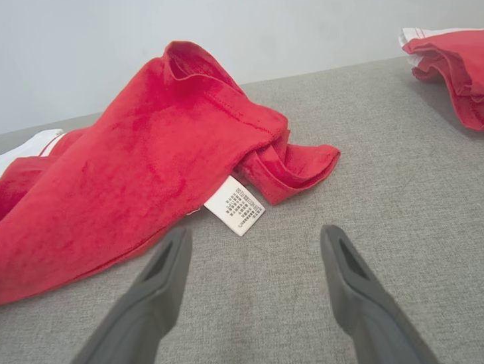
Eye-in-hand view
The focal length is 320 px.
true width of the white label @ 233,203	3.2 cm.
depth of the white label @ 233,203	20.8 cm.
